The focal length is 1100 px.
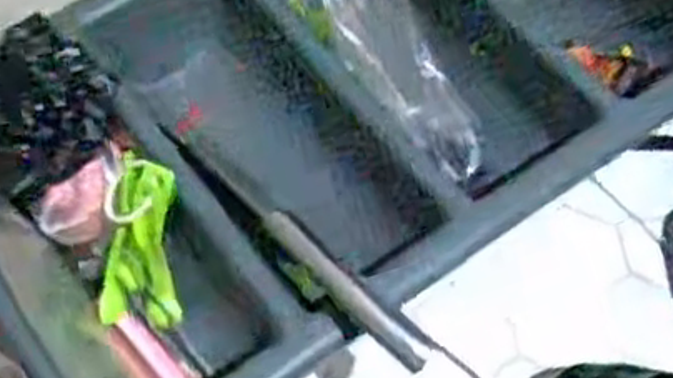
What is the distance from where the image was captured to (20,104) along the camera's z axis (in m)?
0.663

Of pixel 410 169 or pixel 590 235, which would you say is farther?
pixel 590 235

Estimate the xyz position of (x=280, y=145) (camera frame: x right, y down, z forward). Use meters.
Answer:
(-0.038, -0.030, 0.749)

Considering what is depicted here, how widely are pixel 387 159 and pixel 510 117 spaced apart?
0.335 ft

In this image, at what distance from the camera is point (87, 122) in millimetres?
675

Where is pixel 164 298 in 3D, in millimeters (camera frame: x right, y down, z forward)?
(-109, 70, 691)

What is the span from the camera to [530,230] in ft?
2.499

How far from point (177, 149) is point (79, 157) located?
2.44 inches

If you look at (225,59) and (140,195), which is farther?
(225,59)

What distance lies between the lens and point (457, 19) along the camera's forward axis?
756 millimetres

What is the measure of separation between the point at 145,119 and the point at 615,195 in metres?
0.327

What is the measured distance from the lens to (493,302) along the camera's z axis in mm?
745

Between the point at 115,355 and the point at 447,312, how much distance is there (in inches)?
8.90

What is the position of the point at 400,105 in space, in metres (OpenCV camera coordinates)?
(0.044, -0.057, 0.758)

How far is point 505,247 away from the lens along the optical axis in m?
0.757

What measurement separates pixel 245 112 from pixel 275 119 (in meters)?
0.028

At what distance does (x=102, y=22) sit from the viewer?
0.737 metres

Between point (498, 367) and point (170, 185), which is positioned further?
point (498, 367)

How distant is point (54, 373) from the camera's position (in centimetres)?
60.4

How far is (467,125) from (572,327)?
150mm

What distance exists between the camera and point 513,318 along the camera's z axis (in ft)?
2.421
